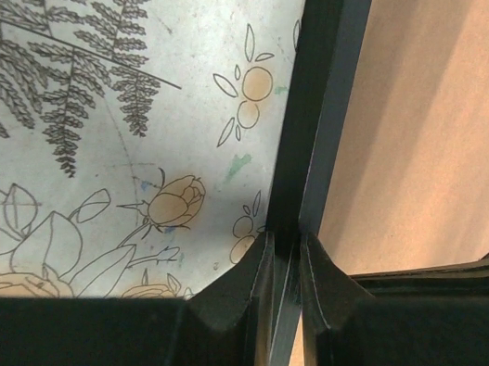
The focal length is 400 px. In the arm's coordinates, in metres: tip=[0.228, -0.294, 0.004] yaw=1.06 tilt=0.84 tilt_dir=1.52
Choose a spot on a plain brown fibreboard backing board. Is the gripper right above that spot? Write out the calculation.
Plain brown fibreboard backing board: at (477, 19)
Spot straight below the gripper: (273, 226)
Offset right in the image ~ 0.160 m
Offset up in the image ~ 0.058 m
Image right, in the arm's axes = (cos(yaw), sin(yaw)) = (cos(1.06), sin(1.06)) = (0.489, 0.872)
Image up, in the arm's axes = (-sin(yaw), cos(yaw)) = (-0.872, 0.489)
Move = offset right * image right + offset up * image up = 0.160 * (0.489, 0.872) + 0.058 * (-0.872, 0.489) = (0.028, 0.168) m
Goal = tip + move = (0.228, -0.294) + (0.028, 0.168) = (0.256, -0.126) m
Length of the move = sqrt(0.028**2 + 0.168**2) = 0.170 m
Lined up (within 0.02 m)? 0.170 >= 0.02, so no
